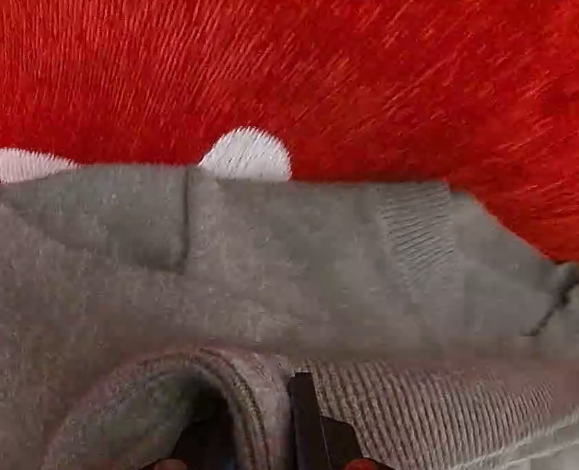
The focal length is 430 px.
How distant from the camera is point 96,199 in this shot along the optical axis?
146 millimetres

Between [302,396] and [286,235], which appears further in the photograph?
[286,235]

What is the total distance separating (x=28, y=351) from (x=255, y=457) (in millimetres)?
85

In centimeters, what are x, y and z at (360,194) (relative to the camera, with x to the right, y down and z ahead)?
(3.2, -1.8, 18.6)

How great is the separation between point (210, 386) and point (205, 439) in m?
0.01

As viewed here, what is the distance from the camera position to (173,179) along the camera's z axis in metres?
0.16

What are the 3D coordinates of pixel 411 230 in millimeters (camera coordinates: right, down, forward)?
(56, -3, 187)

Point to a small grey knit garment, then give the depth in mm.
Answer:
(140, 282), 139 mm

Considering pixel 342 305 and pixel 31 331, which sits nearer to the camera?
pixel 31 331

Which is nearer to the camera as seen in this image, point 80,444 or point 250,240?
point 80,444

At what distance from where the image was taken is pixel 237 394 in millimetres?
94

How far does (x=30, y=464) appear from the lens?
9.8 cm

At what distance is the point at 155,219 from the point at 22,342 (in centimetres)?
6.6

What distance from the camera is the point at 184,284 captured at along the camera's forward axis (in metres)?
0.14

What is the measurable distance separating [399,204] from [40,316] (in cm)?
15.5

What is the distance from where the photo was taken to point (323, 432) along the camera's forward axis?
0.09m

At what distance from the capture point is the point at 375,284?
0.592 feet

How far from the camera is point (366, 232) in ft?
0.60
